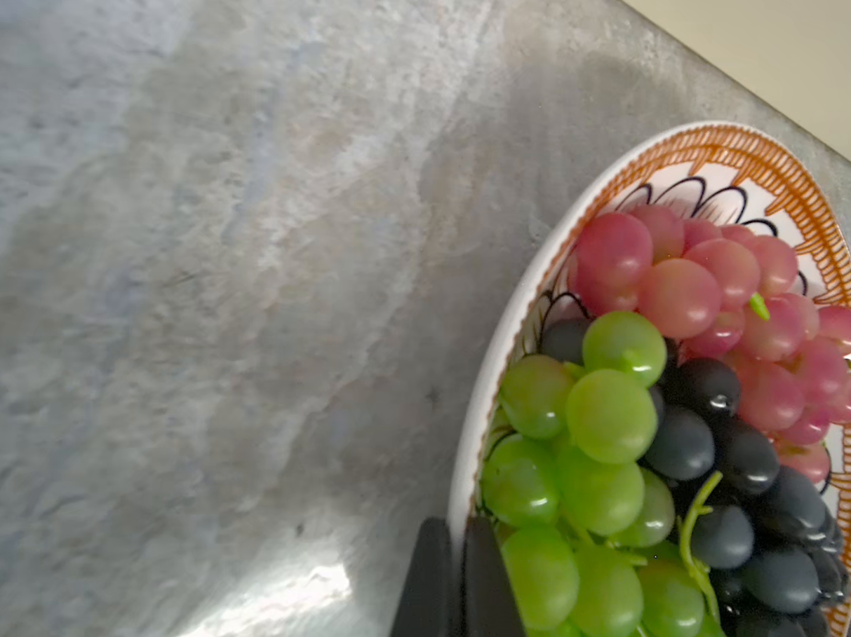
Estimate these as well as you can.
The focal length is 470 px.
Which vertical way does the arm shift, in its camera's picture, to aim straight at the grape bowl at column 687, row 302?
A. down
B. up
B
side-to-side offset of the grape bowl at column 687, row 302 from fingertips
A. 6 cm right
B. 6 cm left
A
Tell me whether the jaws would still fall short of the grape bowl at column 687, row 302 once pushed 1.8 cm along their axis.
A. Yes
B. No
A
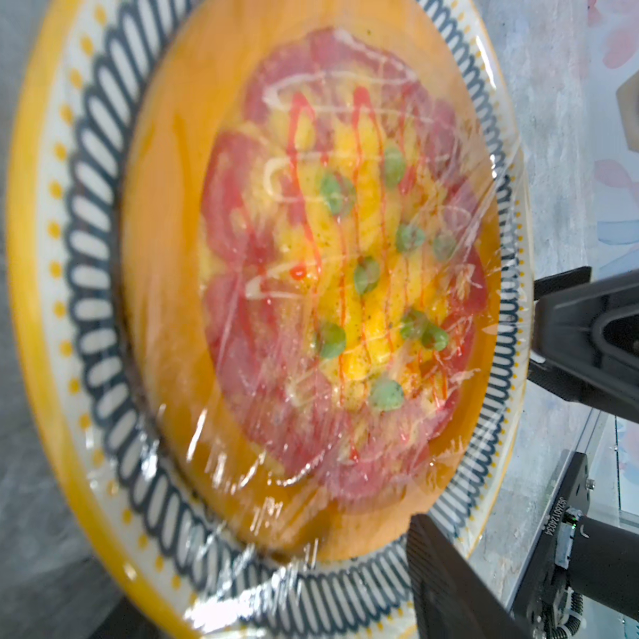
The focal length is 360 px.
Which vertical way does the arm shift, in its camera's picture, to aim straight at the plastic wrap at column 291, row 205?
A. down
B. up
B
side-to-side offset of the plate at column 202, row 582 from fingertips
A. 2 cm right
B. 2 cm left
B
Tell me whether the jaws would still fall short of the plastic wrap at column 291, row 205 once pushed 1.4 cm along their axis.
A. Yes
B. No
A
